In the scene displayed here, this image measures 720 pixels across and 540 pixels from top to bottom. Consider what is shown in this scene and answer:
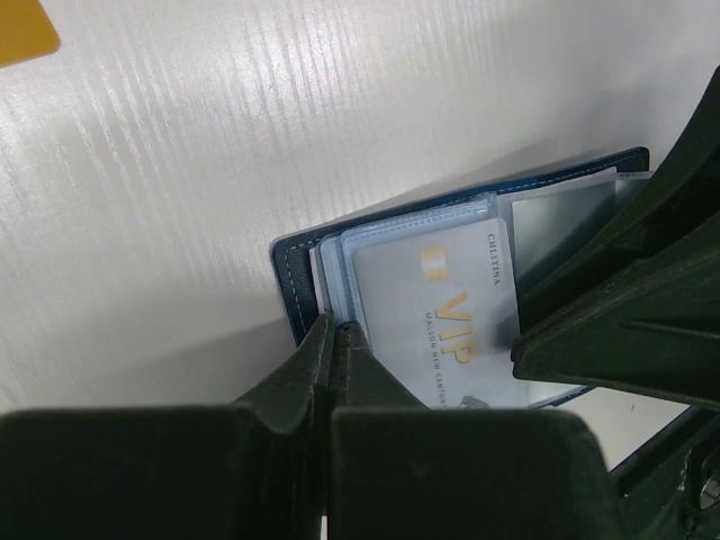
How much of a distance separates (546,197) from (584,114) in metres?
0.056

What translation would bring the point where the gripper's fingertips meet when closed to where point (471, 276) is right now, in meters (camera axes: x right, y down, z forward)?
(0.044, -0.018, 0.001)

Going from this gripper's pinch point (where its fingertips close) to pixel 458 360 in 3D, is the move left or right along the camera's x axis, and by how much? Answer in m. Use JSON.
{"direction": "right", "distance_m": 0.040}

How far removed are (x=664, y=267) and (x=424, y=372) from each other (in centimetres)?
8.1

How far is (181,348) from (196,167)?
0.054 m

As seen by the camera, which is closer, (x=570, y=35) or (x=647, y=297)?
(x=647, y=297)

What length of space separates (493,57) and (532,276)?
84mm

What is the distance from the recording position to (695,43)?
0.218 meters

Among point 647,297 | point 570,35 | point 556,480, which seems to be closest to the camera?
point 556,480

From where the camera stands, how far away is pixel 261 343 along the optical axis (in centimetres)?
14.5

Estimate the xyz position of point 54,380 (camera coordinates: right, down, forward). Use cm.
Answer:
(-8.5, 2.9, 12.0)

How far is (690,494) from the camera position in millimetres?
331

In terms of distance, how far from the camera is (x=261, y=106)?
0.129 m

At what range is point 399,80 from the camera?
0.148 meters

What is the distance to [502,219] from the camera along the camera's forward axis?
0.149 metres

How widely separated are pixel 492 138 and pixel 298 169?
0.080 metres

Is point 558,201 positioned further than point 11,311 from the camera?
Yes

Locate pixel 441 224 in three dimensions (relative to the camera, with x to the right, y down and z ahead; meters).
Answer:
(0.026, -0.017, 0.148)

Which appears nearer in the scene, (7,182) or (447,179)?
(7,182)

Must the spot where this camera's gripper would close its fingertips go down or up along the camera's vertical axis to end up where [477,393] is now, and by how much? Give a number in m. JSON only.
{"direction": "down", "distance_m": 0.024}

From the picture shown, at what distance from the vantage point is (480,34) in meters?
0.159

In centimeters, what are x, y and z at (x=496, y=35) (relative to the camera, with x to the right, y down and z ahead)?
(5.0, -8.9, 16.2)

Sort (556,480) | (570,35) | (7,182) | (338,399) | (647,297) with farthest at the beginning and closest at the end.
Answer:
(570,35), (647,297), (7,182), (338,399), (556,480)

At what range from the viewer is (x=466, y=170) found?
0.169m

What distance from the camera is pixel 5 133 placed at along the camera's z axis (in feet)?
0.341

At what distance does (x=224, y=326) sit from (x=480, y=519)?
0.397ft

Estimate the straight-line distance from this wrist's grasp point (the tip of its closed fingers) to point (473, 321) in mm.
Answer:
45
